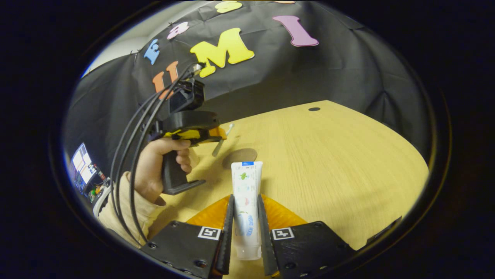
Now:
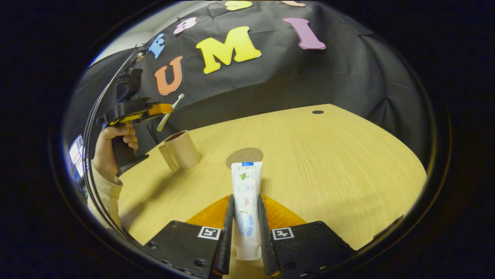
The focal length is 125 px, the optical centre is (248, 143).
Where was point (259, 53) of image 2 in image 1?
[252, 54]
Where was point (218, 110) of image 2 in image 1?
[217, 112]
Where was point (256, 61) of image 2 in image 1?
[250, 62]
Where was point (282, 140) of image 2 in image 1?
[278, 140]
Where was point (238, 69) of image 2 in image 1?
[232, 71]
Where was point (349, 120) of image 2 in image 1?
[346, 115]
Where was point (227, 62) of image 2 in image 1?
[222, 65]
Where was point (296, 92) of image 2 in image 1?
[292, 91]
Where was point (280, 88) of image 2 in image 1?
[276, 87]
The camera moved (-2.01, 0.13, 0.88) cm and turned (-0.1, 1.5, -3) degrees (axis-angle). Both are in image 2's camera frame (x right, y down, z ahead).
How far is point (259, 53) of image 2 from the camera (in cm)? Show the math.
Match in image 1: (252, 54)
Lens distortion: too large to triangulate
Depth by eye ≈ 47.7 cm
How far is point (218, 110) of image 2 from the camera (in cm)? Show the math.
Match in image 1: (217, 112)
Lens distortion: too large to triangulate
Depth by eye ≈ 68.0 cm
